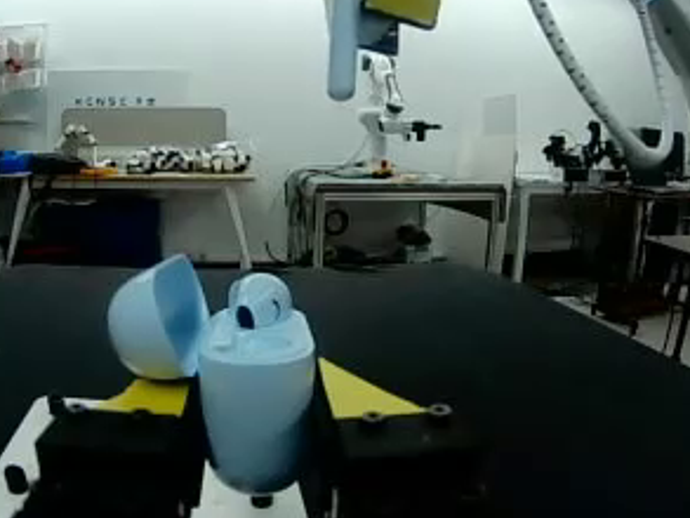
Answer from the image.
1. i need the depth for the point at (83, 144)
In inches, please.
102.1 in
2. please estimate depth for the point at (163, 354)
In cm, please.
9.2 cm
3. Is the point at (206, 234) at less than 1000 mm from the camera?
nope
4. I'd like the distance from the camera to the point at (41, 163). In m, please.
2.160 m
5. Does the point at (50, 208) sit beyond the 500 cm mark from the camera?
nope
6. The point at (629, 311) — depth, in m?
2.790 m
